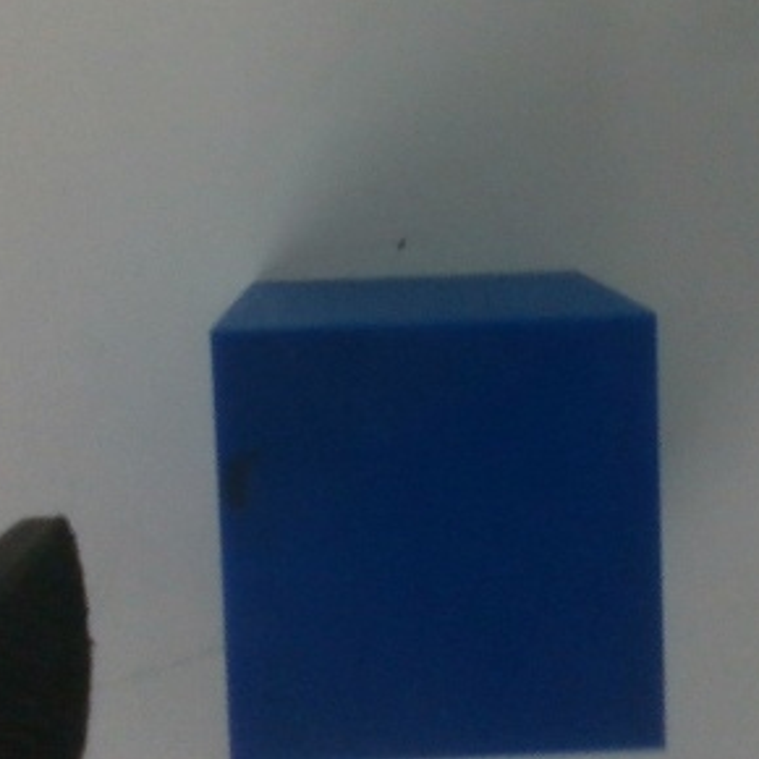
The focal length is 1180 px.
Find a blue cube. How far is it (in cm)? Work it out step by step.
Pixel: (438, 399)
Edges: (221, 523), (658, 509)
Size in pixels = √((658 − 221)² + (523 − 509)²) = 437 px
Real size ≈ 5.1 cm
Depth = focal length × real size ÷ size in pixels = 1180 × 5.1 ÷ 437 = 13.8 cm
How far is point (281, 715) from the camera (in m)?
0.138
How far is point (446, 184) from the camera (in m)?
0.179
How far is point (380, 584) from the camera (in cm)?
13.7
